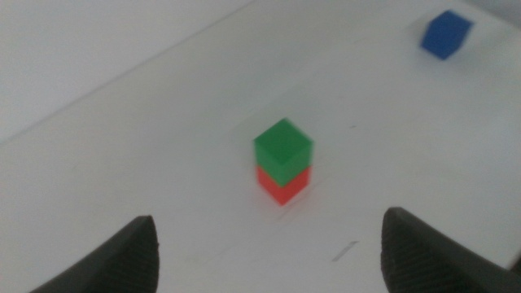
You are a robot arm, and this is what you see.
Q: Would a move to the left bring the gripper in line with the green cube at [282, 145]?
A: No
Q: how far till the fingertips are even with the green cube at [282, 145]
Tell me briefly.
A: Approximately 294 mm.
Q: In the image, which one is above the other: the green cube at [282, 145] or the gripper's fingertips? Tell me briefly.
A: In the image, the green cube at [282, 145] is above the gripper's fingertips.
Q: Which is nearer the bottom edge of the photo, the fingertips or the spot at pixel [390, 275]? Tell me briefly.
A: The spot at pixel [390, 275] is nearer the bottom of the photo than the fingertips.
